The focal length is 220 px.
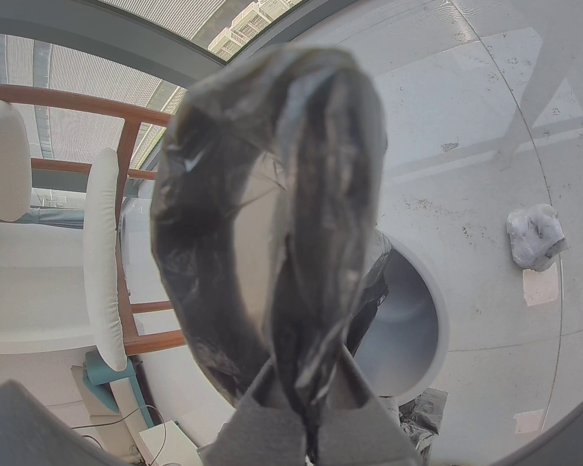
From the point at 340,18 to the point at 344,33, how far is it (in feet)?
0.235

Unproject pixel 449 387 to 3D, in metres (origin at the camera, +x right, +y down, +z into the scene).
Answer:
(0.313, 0.327, 0.325)

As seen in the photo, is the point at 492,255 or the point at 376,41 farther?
the point at 376,41

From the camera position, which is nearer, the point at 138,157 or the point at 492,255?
the point at 492,255

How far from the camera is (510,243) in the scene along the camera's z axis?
266 millimetres

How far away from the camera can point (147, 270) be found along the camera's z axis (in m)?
1.480

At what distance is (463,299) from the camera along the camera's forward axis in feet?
1.054

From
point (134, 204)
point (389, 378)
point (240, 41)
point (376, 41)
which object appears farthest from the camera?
point (134, 204)

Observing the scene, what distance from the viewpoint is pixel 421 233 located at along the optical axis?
14.67 inches

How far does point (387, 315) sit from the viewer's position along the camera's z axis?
0.399 m

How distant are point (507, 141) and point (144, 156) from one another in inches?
75.52

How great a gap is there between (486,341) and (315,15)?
0.911 m

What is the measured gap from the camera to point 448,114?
1.049 ft

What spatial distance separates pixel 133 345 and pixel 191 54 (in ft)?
2.877

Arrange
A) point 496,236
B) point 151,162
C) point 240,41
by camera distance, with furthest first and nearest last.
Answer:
point 151,162
point 240,41
point 496,236

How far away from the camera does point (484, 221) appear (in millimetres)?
295

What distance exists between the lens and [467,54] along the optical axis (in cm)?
27.0

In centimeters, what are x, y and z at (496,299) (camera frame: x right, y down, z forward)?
(36.2, 12.9, 28.1)

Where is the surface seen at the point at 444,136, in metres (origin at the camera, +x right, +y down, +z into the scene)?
(0.292, -0.183, 0.330)

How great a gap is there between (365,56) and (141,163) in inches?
67.92

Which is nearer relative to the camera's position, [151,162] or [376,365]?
[376,365]

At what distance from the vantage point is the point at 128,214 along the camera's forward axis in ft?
6.393

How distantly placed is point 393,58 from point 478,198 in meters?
0.369
